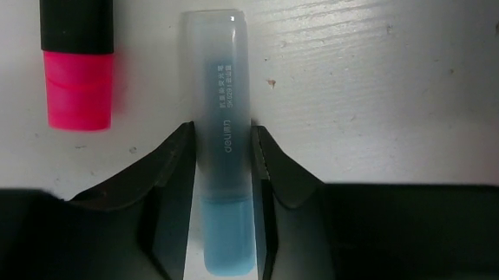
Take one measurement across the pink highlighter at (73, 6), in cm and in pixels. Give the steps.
Real size ≈ 2.6 cm
Endpoints: (40, 7), (112, 5)
Apparent size = sqrt((112 - 40)^2 + (7 - 5)^2) = 72 px
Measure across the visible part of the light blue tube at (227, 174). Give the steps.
Real size ≈ 11.4 cm
Endpoints: (215, 11), (235, 275)
Apparent size = sqrt((235 - 215)^2 + (275 - 11)^2) = 265 px
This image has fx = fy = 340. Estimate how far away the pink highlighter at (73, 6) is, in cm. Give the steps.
Depth = focal length * real size / apparent size = 340 * 2.6 / 72 = 12.3 cm
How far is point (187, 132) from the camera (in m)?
0.132
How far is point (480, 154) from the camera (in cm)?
15.1
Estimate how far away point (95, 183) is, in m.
0.159
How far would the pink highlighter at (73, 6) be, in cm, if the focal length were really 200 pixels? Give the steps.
Depth = focal length * real size / apparent size = 200 * 2.6 / 72 = 7.2 cm
